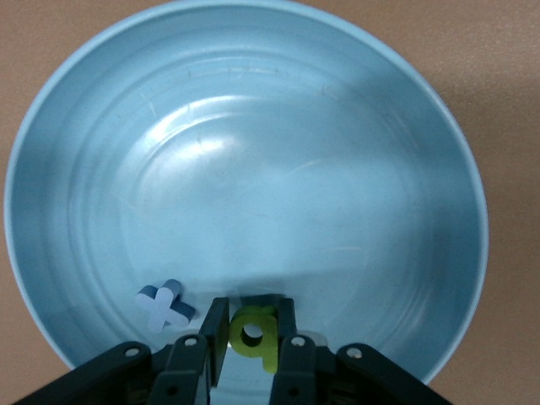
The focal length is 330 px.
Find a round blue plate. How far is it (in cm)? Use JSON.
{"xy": [253, 101], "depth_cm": 13.8}
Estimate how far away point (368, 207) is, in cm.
14.6
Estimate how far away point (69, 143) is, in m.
0.141
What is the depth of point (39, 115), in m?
0.126
